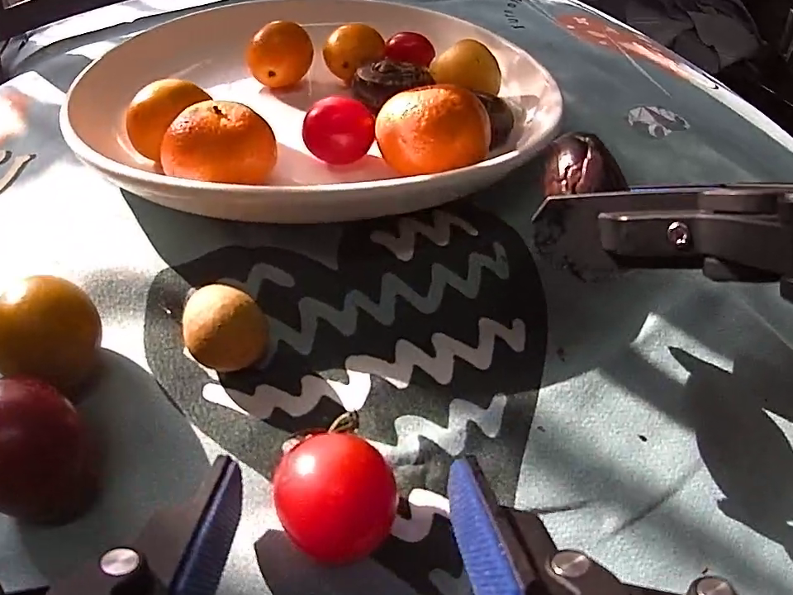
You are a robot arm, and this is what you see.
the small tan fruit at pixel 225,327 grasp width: 2.7 cm
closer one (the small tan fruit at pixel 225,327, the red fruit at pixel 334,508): The red fruit
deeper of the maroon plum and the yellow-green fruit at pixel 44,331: The yellow-green fruit
